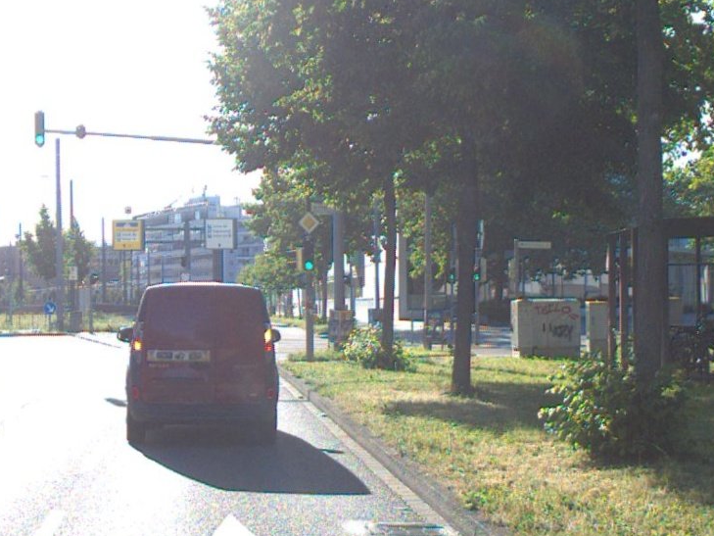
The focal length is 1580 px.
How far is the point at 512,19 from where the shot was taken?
21674 mm

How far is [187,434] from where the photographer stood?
17.9 m

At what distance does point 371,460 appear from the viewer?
17405mm

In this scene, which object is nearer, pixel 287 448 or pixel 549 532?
pixel 549 532

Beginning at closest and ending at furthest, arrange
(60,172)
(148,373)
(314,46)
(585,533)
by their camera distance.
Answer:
(585,533) < (148,373) < (314,46) < (60,172)

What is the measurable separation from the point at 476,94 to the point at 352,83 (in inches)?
191

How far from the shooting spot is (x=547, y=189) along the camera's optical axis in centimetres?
2204

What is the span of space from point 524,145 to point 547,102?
2.40 ft

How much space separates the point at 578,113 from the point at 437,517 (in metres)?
10.9

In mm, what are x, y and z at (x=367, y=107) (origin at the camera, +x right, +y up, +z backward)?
(170, 2597, -26912)

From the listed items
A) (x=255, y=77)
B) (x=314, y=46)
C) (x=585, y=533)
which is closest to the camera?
(x=585, y=533)

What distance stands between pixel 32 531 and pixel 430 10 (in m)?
12.5

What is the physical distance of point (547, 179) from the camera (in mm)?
22297

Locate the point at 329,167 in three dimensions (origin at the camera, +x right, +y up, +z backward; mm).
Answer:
(-646, 2201, -36262)

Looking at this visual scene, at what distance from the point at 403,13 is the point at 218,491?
8.78 m

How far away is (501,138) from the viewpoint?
69.6 ft

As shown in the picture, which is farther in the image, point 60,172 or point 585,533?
point 60,172

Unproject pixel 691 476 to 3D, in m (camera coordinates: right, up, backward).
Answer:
(2.68, -1.60, -12.86)

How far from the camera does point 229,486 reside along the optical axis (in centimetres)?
1448

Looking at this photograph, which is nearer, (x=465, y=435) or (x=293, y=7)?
(x=465, y=435)

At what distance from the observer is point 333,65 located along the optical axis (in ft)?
76.9

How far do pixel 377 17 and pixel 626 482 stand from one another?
11311mm

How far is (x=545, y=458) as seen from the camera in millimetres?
15135
